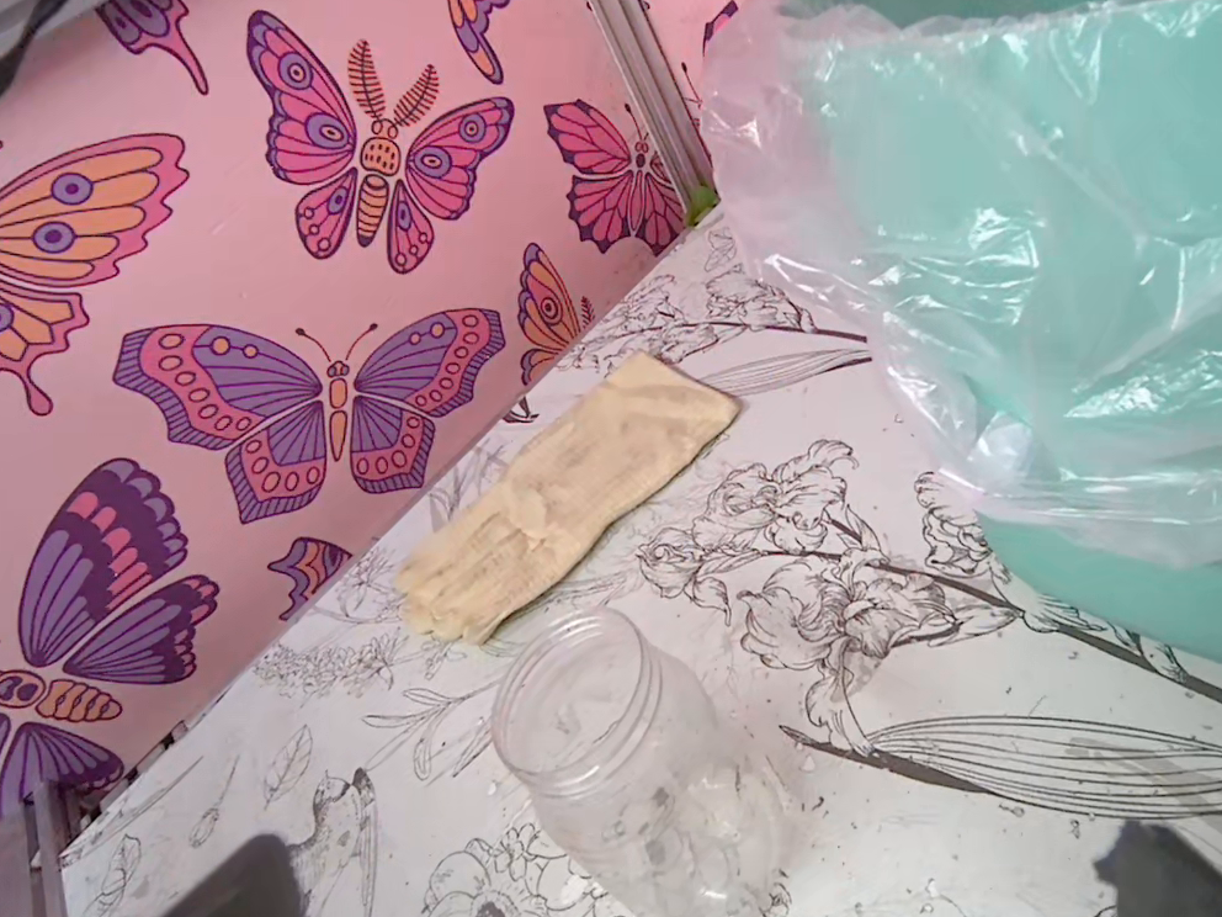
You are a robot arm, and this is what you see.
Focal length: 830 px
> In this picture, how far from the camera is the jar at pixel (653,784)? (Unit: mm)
284 millimeters
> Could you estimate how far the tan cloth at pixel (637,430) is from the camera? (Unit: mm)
596 millimeters
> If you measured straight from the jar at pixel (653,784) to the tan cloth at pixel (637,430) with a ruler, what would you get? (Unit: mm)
331 millimeters
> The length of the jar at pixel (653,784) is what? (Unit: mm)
142 millimeters
